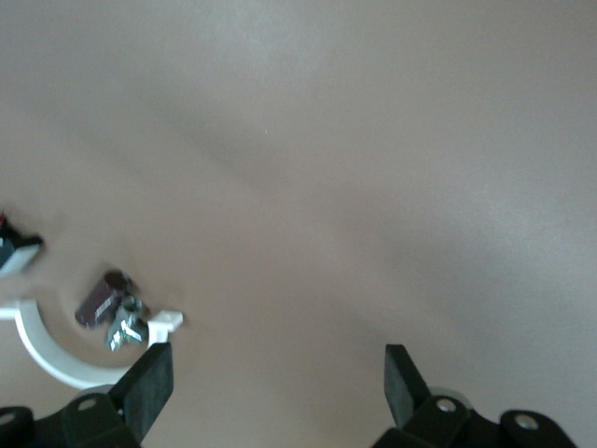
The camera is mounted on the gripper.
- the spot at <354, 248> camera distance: 34.1 centimeters
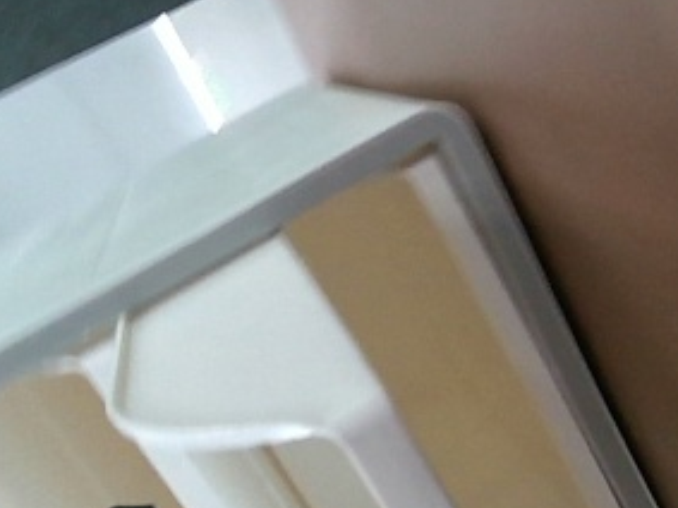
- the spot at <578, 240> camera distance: 30.6 centimeters
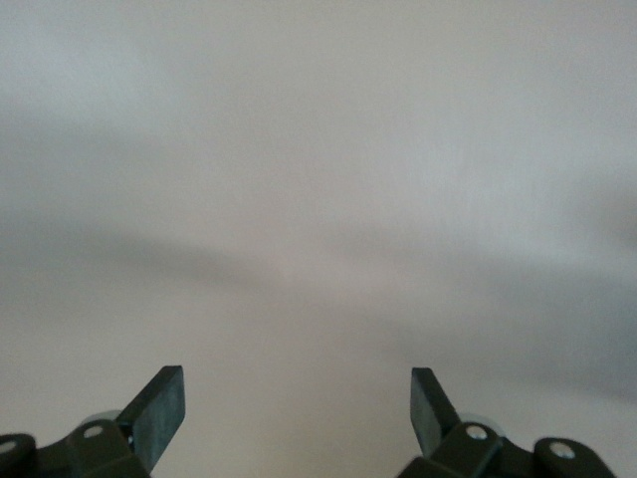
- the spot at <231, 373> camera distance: 33.5 centimeters
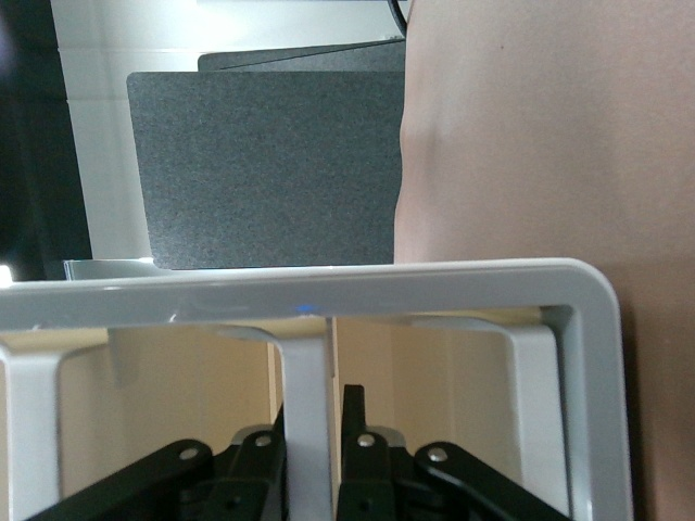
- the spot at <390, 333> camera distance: 25.3 centimeters
